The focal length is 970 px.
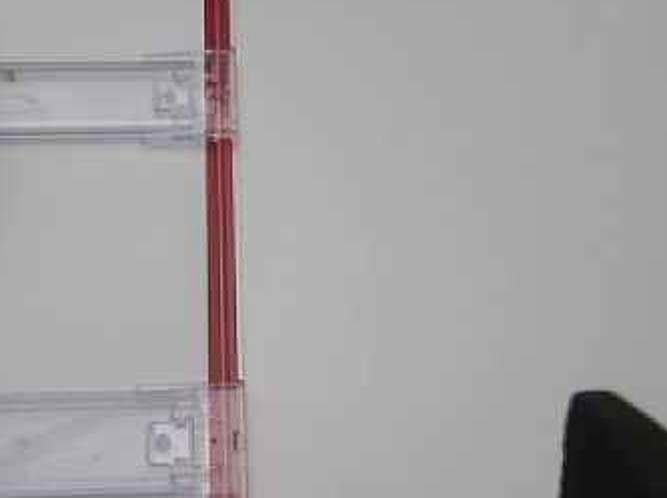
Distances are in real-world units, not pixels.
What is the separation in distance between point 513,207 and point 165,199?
0.130m

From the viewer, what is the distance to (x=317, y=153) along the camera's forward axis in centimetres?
37.2

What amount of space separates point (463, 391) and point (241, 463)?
0.080 metres

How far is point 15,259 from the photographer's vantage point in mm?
343

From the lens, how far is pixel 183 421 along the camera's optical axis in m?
0.327

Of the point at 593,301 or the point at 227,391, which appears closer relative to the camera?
the point at 227,391

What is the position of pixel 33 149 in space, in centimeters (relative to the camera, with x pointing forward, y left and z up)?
(36.0, 11.3, 3.8)

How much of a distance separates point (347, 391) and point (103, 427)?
0.083 m

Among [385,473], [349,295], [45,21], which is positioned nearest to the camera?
[385,473]

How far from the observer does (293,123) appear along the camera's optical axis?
376 millimetres

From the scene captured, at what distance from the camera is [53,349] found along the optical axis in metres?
0.331

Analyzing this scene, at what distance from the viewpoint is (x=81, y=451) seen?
1.049 ft

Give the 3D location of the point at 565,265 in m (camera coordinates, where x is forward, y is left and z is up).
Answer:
(0.364, -0.084, -0.005)

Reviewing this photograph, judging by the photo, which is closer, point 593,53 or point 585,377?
point 585,377

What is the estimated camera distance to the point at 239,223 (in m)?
0.357

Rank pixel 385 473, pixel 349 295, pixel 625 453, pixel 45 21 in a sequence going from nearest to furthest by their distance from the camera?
pixel 625 453 < pixel 385 473 < pixel 349 295 < pixel 45 21

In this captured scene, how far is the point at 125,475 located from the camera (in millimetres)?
318

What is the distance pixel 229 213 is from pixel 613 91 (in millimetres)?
161

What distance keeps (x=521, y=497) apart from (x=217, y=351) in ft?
0.362

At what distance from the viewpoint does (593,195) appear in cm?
37.6

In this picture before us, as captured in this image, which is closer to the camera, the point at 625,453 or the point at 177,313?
the point at 625,453

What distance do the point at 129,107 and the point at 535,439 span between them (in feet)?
0.625

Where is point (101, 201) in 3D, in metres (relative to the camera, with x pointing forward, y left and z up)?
(0.355, 0.086, 0.018)
